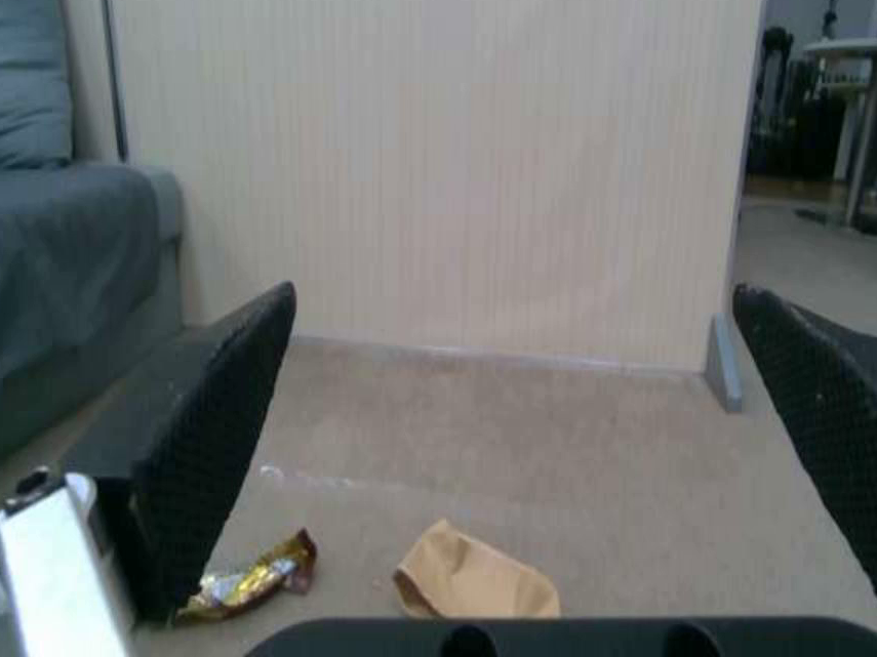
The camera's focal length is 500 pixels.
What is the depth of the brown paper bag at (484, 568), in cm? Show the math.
Actual size ≈ 15.3 cm
Edges: (396, 568), (534, 568)
Apparent size = 534 - 396 = 138 px
Depth = focal length * actual size / apparent size = 500 * 15.3 / 138 = 55.4 cm
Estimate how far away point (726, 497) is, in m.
0.756
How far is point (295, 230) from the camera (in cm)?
113.1
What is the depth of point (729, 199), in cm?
103.3
